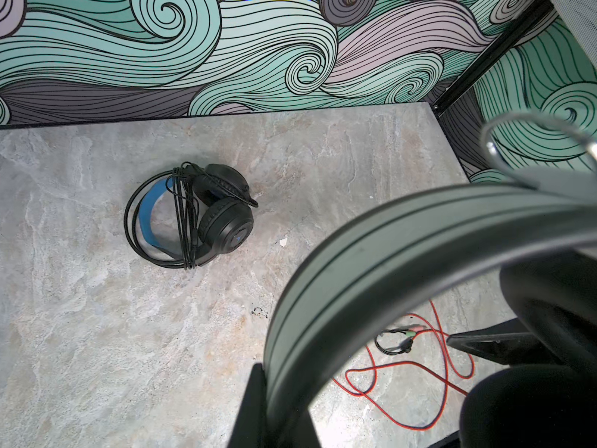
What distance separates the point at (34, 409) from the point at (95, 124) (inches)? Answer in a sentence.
The estimated distance from the point at (95, 124) to the point at (34, 409) is 18.5 inches.
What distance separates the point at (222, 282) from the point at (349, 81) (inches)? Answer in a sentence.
The estimated distance from the point at (349, 81) to the point at (222, 282) is 21.7 inches.
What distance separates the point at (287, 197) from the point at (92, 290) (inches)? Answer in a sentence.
The estimated distance from the point at (92, 290) to the point at (287, 197) is 15.5 inches.
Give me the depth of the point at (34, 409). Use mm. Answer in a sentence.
The point at (34, 409) lies at roughly 308 millimeters from the camera.
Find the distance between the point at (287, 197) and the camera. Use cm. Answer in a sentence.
The point at (287, 197) appears at a camera distance of 55.4 centimeters.
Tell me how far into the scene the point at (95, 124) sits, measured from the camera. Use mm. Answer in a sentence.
The range from the camera to the point at (95, 124) is 474 millimeters.
